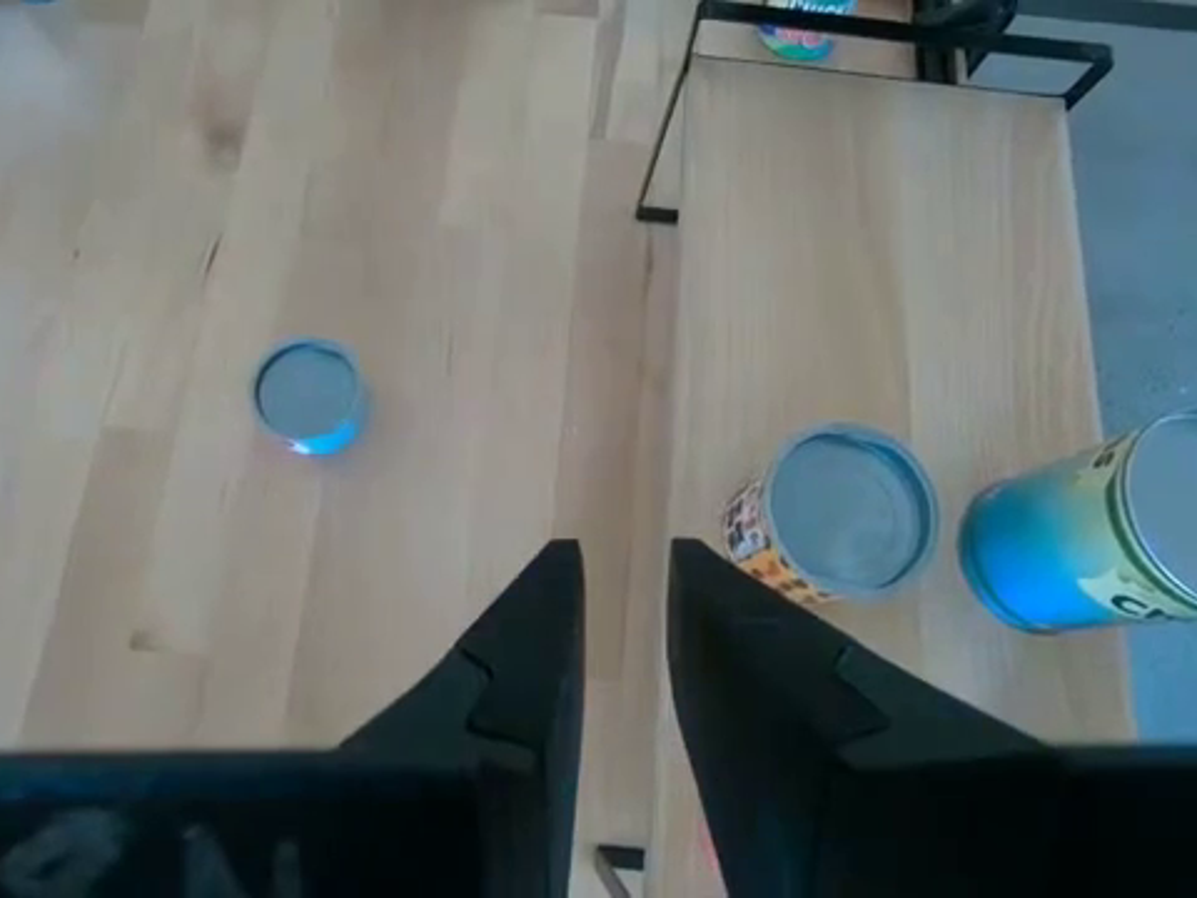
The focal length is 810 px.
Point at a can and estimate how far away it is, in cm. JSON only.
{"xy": [1168, 527], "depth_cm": 25.1}
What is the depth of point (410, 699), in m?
0.063
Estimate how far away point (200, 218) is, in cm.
54.1
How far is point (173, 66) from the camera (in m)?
0.576
